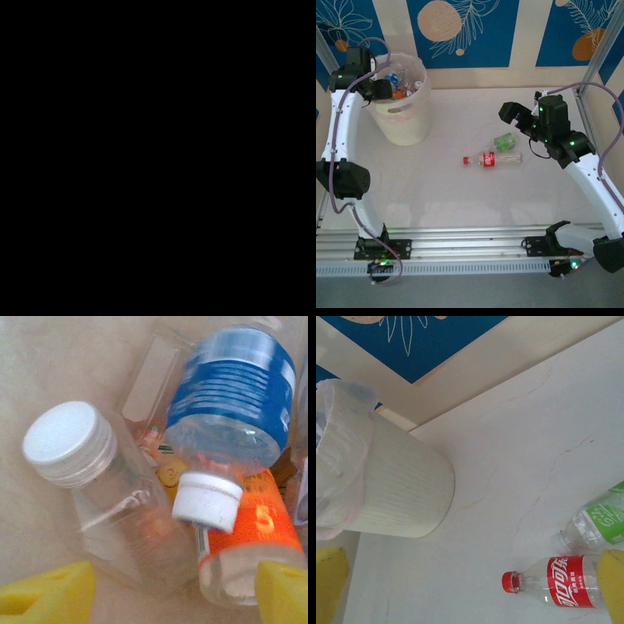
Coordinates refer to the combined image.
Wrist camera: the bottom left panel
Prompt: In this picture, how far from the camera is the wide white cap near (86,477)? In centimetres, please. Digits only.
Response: 12.1

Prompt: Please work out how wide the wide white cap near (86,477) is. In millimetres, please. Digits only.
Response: 38

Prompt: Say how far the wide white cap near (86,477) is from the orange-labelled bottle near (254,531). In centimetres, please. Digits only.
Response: 8.5

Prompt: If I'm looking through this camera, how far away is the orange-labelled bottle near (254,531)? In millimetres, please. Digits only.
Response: 130

